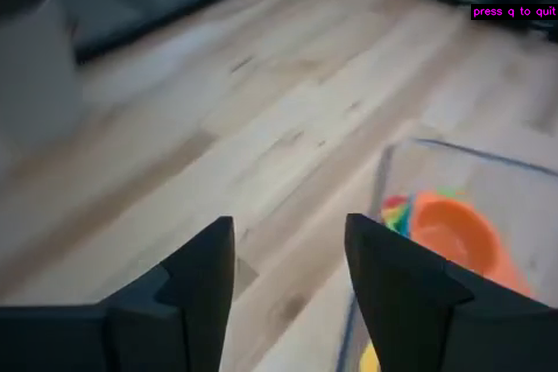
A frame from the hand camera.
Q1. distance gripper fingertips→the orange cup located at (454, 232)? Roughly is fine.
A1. It's 206 mm.

